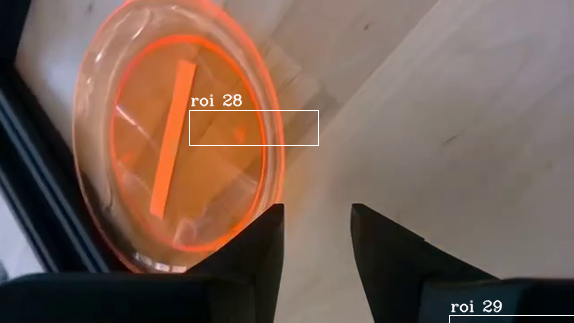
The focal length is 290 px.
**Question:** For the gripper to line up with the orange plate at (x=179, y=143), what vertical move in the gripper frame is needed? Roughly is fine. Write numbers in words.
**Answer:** One centimetre up

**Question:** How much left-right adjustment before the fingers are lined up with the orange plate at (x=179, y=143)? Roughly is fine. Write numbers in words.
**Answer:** Seven centimetres to the left

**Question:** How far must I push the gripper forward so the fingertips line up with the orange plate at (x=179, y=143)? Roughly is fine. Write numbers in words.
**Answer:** Six centimetres

